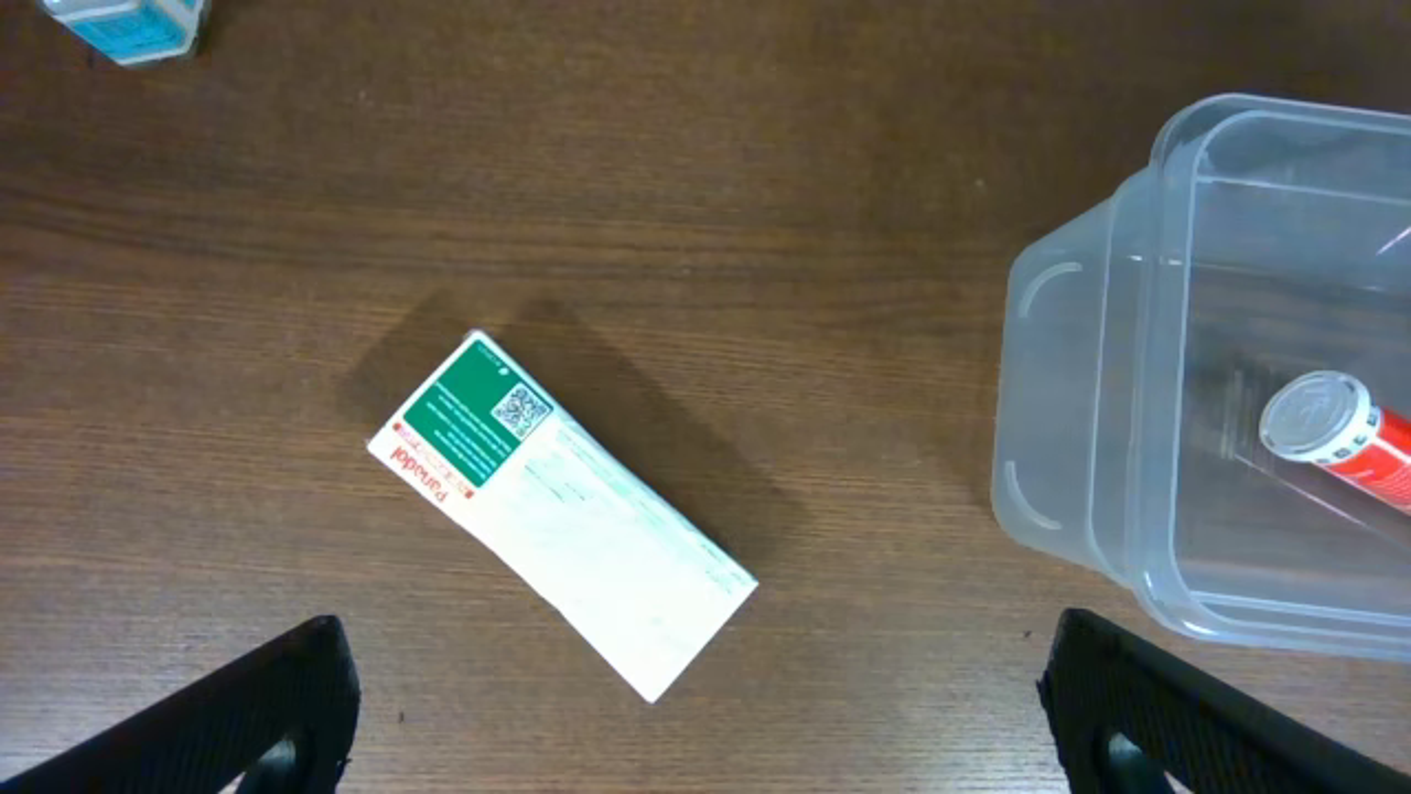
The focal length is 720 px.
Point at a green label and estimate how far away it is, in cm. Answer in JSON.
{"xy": [477, 411], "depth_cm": 22.2}
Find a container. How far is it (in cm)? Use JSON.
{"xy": [1222, 285], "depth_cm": 27.5}
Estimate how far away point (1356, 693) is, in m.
0.272
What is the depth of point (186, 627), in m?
0.238
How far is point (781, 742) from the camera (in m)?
0.252
